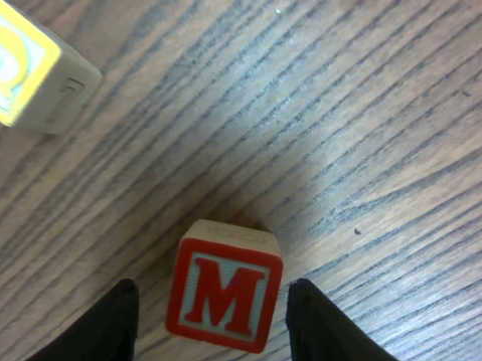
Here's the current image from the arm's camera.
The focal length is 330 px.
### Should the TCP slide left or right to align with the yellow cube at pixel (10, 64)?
The answer is left.

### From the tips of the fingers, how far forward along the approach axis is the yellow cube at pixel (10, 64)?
About 3.2cm along the axis.

